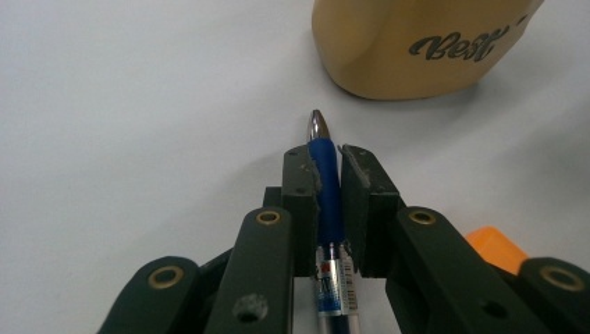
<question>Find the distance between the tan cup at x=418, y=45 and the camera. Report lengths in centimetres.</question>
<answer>~10.3 cm</answer>
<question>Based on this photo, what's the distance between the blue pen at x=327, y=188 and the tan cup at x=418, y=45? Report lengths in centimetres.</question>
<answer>~5.9 cm</answer>
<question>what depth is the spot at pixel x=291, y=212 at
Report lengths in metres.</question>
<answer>~0.073 m</answer>
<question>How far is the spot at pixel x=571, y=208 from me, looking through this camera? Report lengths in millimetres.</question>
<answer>~114 mm</answer>
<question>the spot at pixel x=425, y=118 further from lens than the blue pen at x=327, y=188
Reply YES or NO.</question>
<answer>YES</answer>
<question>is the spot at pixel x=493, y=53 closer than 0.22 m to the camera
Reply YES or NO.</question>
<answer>YES</answer>
